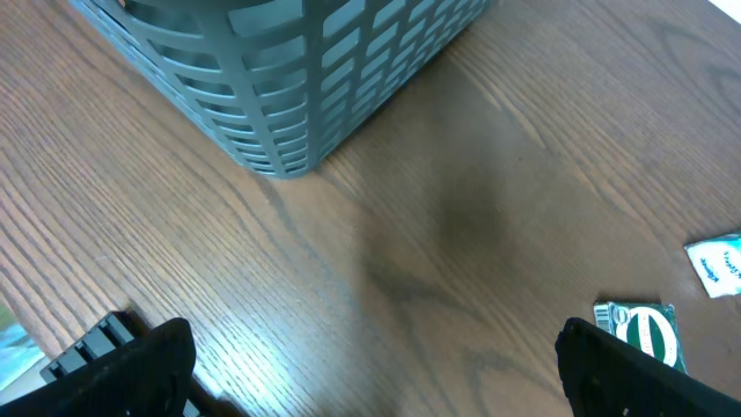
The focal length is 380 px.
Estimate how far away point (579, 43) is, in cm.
43.8
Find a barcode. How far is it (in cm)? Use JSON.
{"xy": [600, 308], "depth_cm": 33.9}
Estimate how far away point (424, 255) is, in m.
0.347
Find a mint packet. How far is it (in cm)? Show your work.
Location: (713, 254)
Edges: (712, 239), (724, 295)
Size in pixels = √((724 - 712)² + (295 - 239)²) = 57 px
Actual size ≈ 5.3 cm
Distance from the camera = focal length · actual size / size in pixels = 380 · 5.3 / 57 = 35.3 cm
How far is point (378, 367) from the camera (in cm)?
31.6
